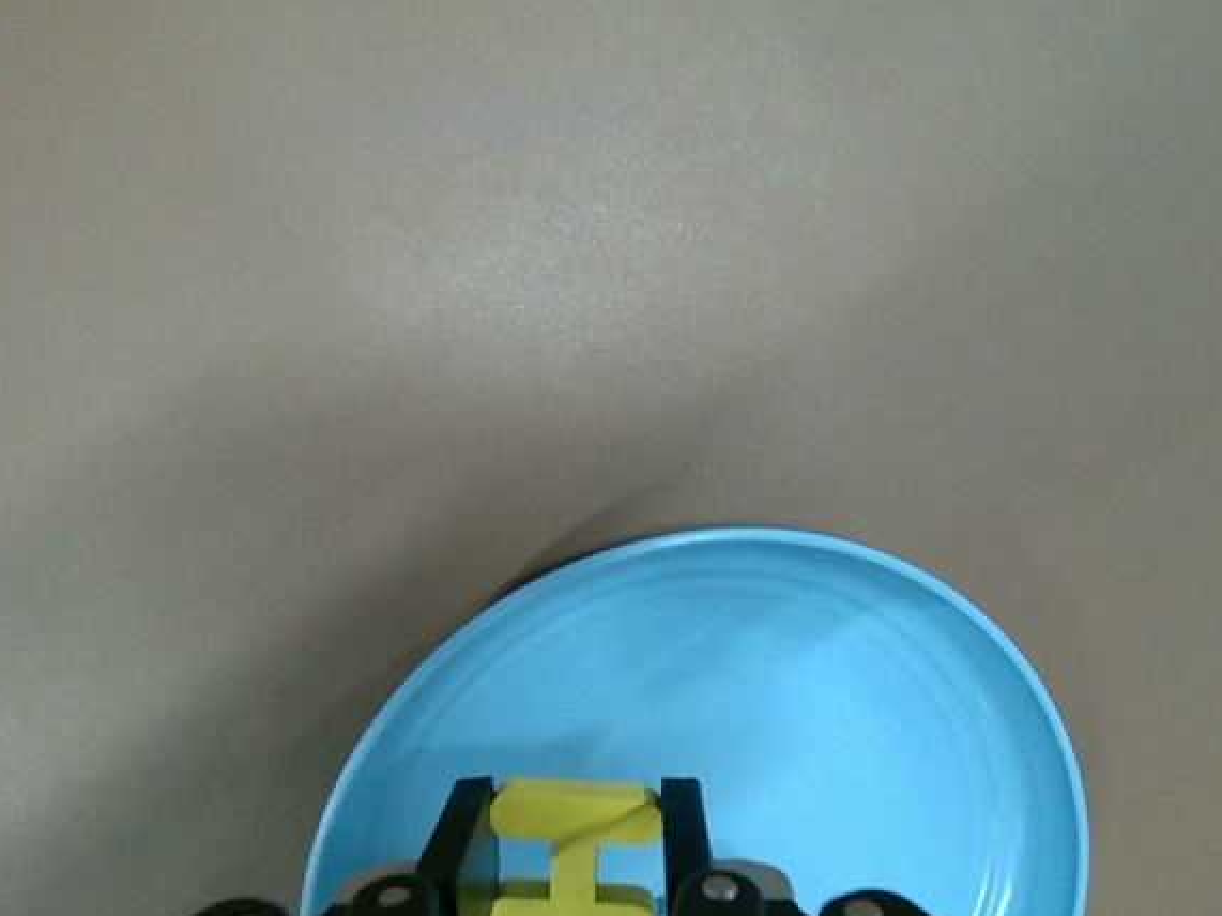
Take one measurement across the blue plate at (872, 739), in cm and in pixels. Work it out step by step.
Actual span ≈ 17.2 cm
Edges: (384, 708), (1078, 780)
Span in pixels = √((1078 - 384)² + (780 - 708)²) = 698 px
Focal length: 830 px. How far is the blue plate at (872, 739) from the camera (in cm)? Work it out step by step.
Depth = focal length × actual span / span in pixels = 830 × 17.2 / 698 = 20.5 cm
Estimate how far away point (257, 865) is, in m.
0.21
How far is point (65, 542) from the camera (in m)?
0.19
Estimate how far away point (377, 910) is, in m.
0.11
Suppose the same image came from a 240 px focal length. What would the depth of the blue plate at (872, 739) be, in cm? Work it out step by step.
Depth = focal length × actual span / span in pixels = 240 × 17.2 / 698 = 5.9 cm
